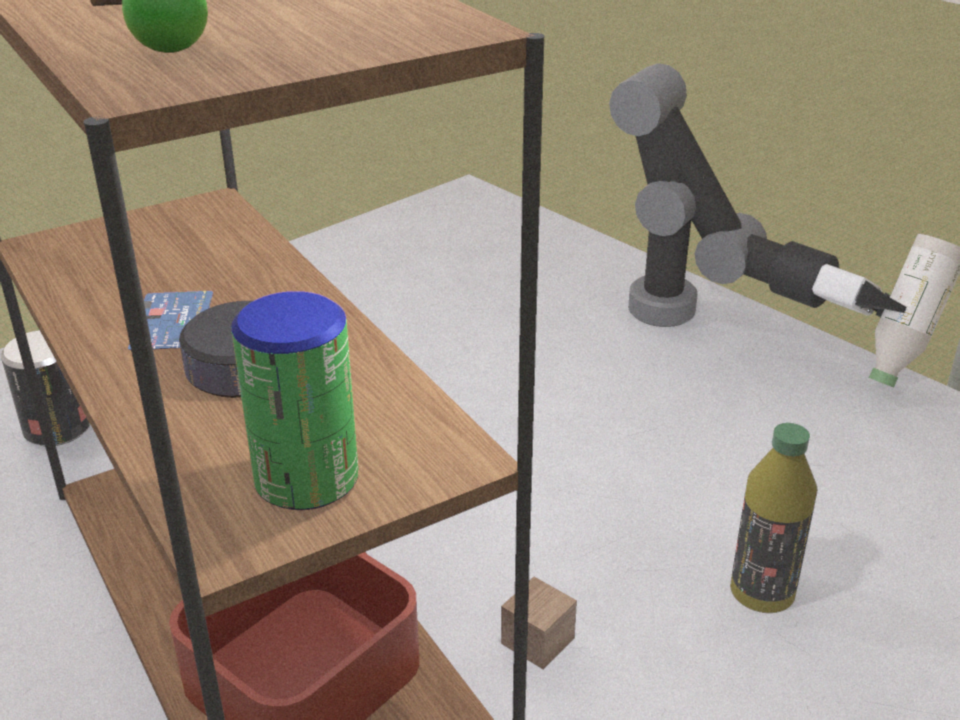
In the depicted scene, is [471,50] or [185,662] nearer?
[471,50]

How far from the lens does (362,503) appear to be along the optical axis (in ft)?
2.267

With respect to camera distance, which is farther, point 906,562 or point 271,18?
point 906,562

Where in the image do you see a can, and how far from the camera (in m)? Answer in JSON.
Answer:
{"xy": [297, 398], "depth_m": 0.636}

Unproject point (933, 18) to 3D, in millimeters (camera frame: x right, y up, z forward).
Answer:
(1954, 1472, 4799)

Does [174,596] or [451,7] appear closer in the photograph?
[451,7]

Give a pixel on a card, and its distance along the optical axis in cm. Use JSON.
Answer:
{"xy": [172, 315], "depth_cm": 88.2}

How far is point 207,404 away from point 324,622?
0.947 feet

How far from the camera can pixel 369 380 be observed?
80.5 centimetres

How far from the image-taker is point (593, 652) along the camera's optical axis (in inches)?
38.42

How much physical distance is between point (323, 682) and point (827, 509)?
0.566 meters

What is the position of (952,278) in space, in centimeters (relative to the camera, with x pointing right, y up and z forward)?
(52.8, 9.1, 124.4)

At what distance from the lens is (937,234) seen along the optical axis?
3.073 meters

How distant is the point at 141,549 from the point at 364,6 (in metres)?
0.644

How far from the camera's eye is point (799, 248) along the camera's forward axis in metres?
1.333

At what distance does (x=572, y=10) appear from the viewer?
16.148ft

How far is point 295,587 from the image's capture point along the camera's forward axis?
1.005 m

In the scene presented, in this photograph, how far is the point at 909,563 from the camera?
1.068 metres

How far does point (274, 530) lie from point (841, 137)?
337.8 centimetres
